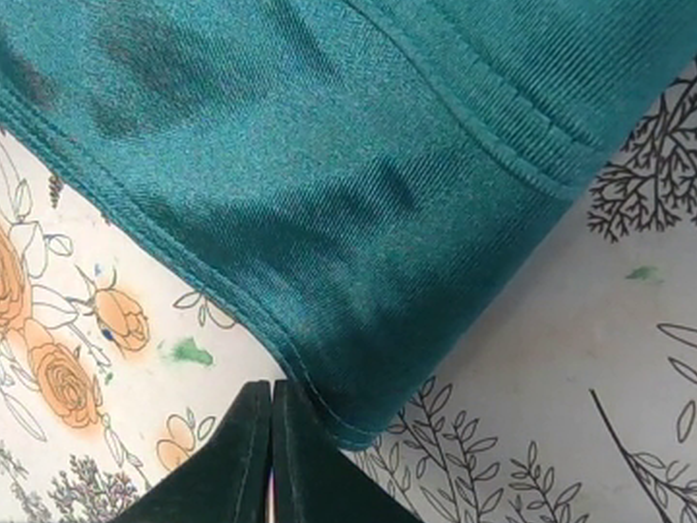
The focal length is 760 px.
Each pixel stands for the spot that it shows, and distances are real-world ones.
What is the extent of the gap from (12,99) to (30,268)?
0.046 metres

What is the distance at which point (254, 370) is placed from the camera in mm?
164

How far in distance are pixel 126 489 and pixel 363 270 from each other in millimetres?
114

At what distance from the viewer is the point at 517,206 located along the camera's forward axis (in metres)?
0.118

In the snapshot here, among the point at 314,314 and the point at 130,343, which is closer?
the point at 314,314

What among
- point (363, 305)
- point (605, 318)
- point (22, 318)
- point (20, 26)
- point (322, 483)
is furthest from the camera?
point (22, 318)

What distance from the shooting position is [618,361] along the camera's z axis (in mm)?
120

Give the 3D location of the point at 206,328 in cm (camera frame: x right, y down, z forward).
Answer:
(-3.2, 1.5, 16.8)

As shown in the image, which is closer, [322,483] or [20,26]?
[322,483]

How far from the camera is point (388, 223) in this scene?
13.2 cm

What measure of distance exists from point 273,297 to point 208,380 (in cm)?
3.5

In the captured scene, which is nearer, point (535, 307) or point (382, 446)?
point (535, 307)

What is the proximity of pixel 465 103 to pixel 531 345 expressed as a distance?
0.133ft

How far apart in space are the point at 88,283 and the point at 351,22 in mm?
100

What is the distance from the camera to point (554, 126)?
4.38 inches

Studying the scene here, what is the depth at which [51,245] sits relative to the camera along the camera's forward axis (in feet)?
0.621

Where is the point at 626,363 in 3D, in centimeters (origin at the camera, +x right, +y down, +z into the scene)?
(4.2, 1.6, 12.0)

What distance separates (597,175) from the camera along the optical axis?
0.113m

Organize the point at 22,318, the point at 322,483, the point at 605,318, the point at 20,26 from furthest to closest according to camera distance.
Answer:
the point at 22,318
the point at 20,26
the point at 605,318
the point at 322,483

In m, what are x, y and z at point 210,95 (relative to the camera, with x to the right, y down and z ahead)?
(-0.027, -0.031, 0.145)

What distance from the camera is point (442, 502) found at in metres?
0.148

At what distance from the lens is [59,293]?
0.637ft

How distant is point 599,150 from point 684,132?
0.011 meters
